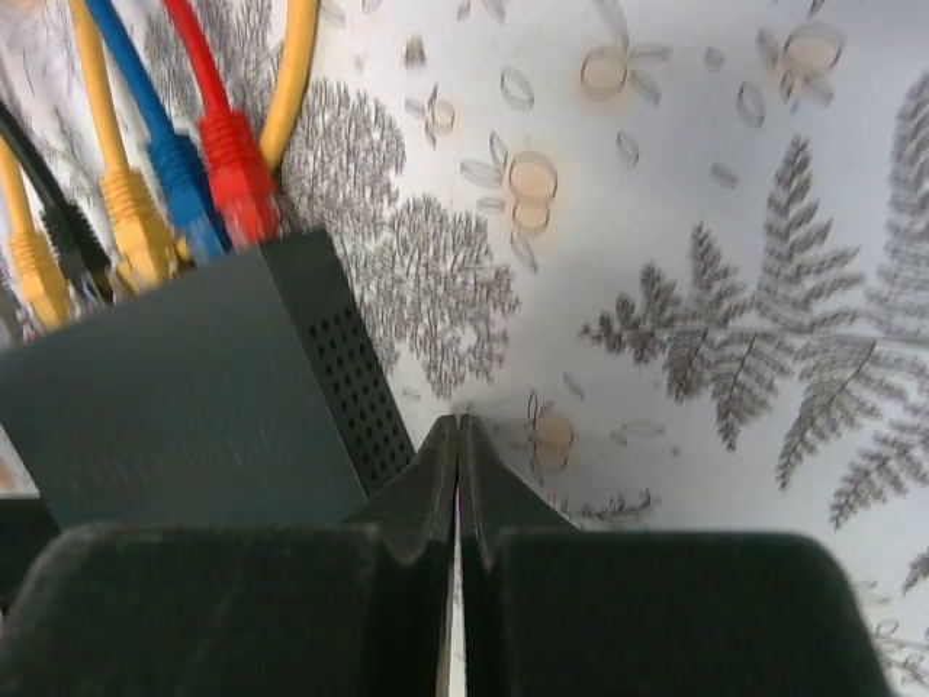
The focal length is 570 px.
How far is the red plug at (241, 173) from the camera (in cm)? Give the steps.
Physical size ≈ 1.4 cm
Edge pixels: (209, 185), (265, 166)
Size in pixels = √((265 - 209)² + (185 - 166)²) = 59 px
Distance from the camera = focal length × physical size / size in pixels = 570 × 1.4 / 59 = 13.5 cm
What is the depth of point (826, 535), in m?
0.119
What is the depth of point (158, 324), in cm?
15.6
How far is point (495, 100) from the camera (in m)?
0.117
